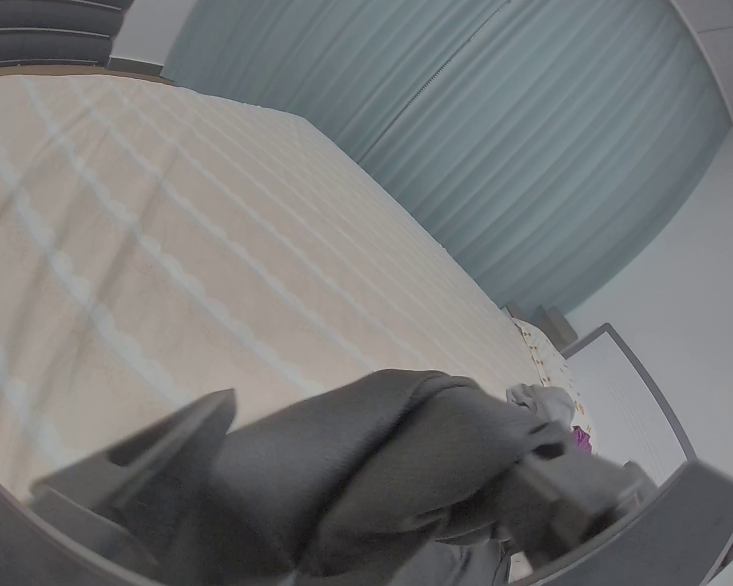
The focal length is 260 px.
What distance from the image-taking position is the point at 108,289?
0.132 m

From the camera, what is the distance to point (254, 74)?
1118 millimetres

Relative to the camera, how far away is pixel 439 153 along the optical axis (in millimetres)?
1238

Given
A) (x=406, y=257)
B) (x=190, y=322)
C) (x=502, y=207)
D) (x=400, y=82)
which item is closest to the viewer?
(x=190, y=322)

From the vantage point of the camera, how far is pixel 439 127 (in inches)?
46.05

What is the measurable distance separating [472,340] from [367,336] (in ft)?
1.338

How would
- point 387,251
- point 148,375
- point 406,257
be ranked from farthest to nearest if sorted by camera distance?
point 406,257 → point 387,251 → point 148,375

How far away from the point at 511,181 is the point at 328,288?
1.382 meters

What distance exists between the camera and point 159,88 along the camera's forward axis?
31.7 cm

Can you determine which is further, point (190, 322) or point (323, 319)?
point (323, 319)

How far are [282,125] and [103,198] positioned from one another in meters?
0.711

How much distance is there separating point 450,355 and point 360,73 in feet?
4.602

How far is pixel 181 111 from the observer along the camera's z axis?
1.077 feet

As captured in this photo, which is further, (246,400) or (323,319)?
(323,319)

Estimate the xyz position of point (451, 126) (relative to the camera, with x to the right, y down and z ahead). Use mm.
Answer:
(463, -848, 1158)

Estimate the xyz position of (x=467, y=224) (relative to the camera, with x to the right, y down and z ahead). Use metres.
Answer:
(0.587, -0.379, 1.410)

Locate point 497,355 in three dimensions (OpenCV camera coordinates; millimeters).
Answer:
(391, 189, 729)

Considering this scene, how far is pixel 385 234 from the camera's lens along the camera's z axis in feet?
2.148

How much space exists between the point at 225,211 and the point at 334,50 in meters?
1.404

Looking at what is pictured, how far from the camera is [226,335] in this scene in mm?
192

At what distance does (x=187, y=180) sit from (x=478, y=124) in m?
1.401

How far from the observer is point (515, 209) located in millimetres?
1320

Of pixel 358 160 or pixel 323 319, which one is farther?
pixel 358 160
